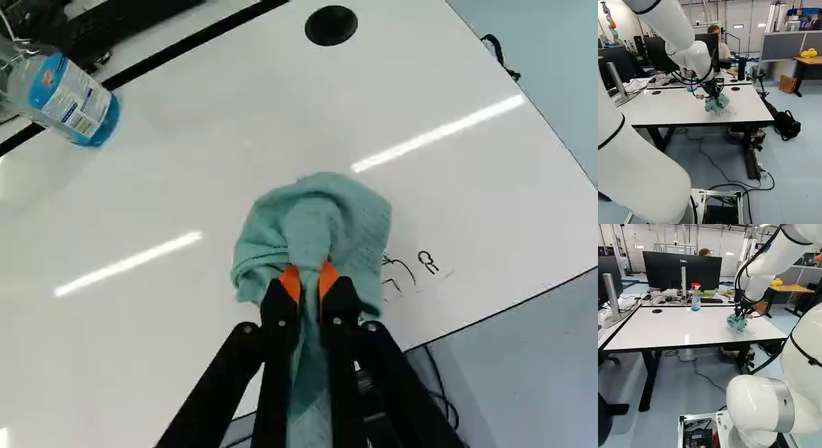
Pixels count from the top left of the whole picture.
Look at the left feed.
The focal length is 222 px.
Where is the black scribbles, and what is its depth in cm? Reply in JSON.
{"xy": [427, 262], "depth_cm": 28.1}
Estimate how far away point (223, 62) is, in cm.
39.3
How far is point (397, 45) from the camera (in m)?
0.353
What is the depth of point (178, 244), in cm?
33.2
